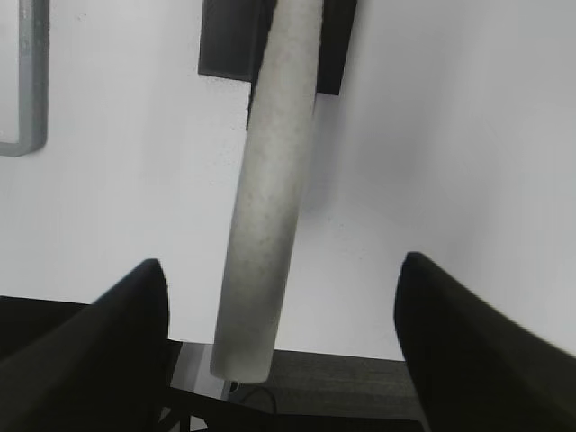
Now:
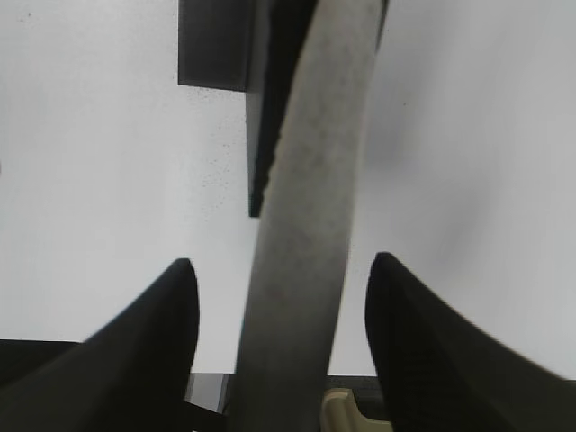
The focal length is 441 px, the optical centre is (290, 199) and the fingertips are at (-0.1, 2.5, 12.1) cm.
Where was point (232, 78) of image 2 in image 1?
[242, 70]
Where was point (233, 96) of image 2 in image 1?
[243, 86]
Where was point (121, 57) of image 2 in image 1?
[154, 49]
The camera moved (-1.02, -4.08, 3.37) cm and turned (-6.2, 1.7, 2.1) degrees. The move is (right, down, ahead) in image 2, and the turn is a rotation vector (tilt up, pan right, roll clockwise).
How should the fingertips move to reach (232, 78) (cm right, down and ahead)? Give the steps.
Match in image 1: (242, 70)
Lens distortion: small
With the camera's turn undone = (242, 70) rotated by (6.2, -1.7, -2.1) degrees = (221, 18)
Disparity in y = 18 - 78 = -60 px
Pixels from centre = 18 - 199 = -181 px
Depth = (focal length * move down - pixels from centre * move ahead) / disparity = (441 * (-4.08) - (-181) * 3.37) / (-60) = (-1799.28 - (-609.97)) / (-60) = -1189.31 / (-60) = 19.8 cm
Right of the camera = (x - centre x) * depth / focal length = (232 - 290) * 19.8 / 441 = -2.6 cm
Down from the camera = (y - centre y) * depth / focal length = (78 - 199) * 19.8 / 441 = -5.4 cm
From the fingertips = (right, down, depth) - fingertips = (-2.6, -5.4, 19.8) - (-0.1, 2.5, 12.1) = (-2.5, -7.9, 7.7) cm
Between the fingers? no
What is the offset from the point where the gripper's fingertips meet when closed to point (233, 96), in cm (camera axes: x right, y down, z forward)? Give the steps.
Match in image 1: (243, 86)
Lens distortion: small
With the camera's turn undone = (243, 86) rotated by (6.2, -1.7, -2.1) degrees = (223, 35)
Disparity in y = 35 - 96 = -61 px
Pixels from centre = 35 - 199 = -164 px
Depth = (focal length * move down - pixels from centre * move ahead) / disparity = (441 * (-4.08) - (-164) * 3.37) / (-61) = (-1799.28 - (-552.68)) / (-61) = -1246.6 / (-61) = 20.4 cm
Right of the camera = (x - centre x) * depth / focal length = (233 - 290) * 20.4 / 441 = -2.6 cm
Down from the camera = (y - centre y) * depth / focal length = (96 - 199) * 20.4 / 441 = -4.8 cm
From the fingertips = (right, down, depth) - fingertips = (-2.6, -4.8, 20.4) - (-0.1, 2.5, 12.1) = (-2.5, -7.3, 8.3) cm
Between the fingers? no
